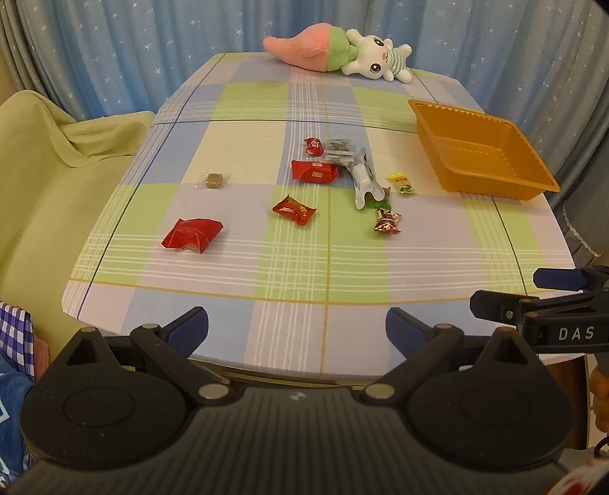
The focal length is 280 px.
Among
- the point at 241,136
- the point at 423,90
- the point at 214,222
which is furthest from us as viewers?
the point at 423,90

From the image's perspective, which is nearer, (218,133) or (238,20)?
(218,133)

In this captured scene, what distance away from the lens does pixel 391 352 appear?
0.894 ft

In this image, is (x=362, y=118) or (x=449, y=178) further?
(x=362, y=118)

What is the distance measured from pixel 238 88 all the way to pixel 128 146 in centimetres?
64.7

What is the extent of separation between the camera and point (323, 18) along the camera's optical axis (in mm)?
720

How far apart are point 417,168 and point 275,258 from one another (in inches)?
11.34

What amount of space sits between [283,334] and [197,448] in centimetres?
24.8

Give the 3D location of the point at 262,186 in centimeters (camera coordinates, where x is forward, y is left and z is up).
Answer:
(40.4, 5.1, 8.0)

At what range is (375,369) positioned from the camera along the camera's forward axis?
0.26 meters

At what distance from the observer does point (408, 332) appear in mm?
111

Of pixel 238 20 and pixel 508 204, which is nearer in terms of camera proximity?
pixel 508 204

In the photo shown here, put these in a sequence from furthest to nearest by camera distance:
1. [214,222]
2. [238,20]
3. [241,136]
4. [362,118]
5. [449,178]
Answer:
1. [238,20]
2. [362,118]
3. [241,136]
4. [449,178]
5. [214,222]

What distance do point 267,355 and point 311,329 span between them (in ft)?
0.17

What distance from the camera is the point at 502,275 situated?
1.059ft

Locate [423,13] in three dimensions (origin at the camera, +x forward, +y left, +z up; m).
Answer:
(0.617, -0.401, 0.725)

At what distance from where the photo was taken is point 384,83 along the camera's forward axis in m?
0.63

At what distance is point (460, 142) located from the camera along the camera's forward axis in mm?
494

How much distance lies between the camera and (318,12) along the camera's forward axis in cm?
71.8

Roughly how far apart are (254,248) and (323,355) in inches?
5.94

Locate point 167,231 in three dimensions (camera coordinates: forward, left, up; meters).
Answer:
(0.354, 0.175, 0.014)

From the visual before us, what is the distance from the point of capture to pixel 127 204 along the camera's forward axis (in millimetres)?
380

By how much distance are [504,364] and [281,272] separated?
27.7cm
